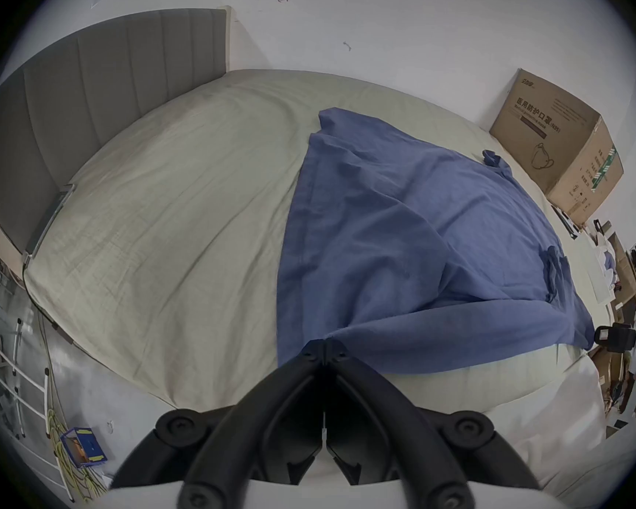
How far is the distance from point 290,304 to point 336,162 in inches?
7.65

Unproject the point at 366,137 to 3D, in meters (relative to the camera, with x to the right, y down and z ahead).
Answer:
(0.084, -0.205, 0.324)

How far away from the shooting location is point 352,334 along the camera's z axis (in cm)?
12.5

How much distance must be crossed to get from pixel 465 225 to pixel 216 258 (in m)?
0.310

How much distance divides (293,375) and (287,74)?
3.248 feet

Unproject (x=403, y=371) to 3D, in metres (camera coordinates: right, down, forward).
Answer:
(0.063, 0.088, 0.133)

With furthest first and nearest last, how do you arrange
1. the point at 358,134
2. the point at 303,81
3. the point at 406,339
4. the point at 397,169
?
the point at 303,81 → the point at 358,134 → the point at 397,169 → the point at 406,339

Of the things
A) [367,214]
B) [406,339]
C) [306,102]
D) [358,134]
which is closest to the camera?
[406,339]

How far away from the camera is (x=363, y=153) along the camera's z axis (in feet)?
0.944

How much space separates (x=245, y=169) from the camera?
0.245m

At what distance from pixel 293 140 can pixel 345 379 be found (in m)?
0.325

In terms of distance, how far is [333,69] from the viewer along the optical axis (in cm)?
75.1

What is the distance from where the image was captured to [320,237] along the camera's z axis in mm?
194

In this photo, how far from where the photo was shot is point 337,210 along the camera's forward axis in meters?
0.214

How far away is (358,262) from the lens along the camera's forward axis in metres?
0.176

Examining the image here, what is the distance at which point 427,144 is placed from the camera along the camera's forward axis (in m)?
0.370

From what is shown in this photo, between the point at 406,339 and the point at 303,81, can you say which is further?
the point at 303,81

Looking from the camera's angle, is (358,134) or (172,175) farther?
(358,134)

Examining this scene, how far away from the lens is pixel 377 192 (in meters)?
0.220

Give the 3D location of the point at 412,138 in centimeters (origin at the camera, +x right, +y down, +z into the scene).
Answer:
(19.9, -24.6, 37.2)

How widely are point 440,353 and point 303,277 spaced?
0.125 metres

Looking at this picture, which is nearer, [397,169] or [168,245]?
[168,245]

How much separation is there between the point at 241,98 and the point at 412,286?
56.8 cm
